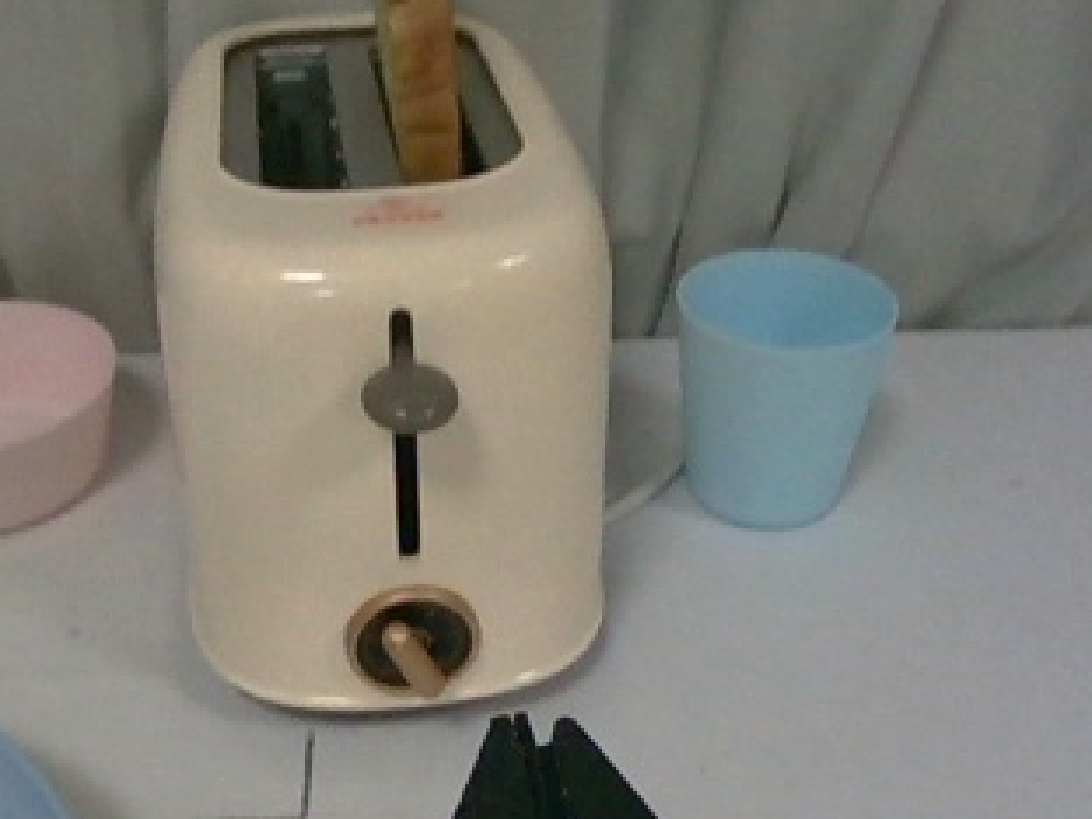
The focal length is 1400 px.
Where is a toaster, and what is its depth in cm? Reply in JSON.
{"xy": [383, 344], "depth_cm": 36.3}
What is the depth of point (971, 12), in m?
0.534
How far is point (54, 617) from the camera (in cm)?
49.5
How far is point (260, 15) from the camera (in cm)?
52.3
